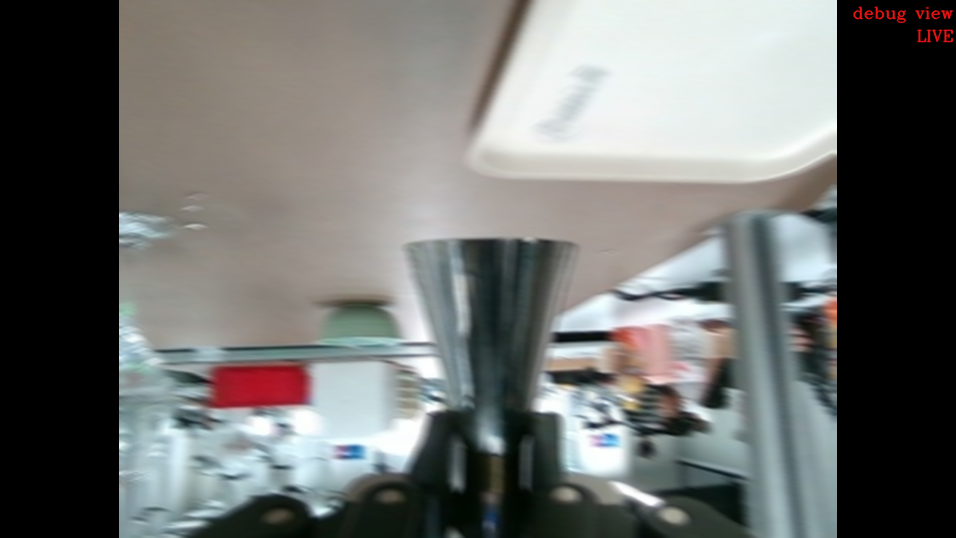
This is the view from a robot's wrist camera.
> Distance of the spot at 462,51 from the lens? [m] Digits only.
0.272
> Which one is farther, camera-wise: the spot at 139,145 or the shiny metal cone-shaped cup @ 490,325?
spot at 139,145
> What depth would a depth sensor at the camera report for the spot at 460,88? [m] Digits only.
0.306
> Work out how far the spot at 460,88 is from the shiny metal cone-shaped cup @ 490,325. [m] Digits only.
0.196
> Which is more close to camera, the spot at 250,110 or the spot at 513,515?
spot at 513,515
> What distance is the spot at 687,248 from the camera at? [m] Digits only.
0.679
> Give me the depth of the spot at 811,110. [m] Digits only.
0.330
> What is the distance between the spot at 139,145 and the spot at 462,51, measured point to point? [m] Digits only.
0.211
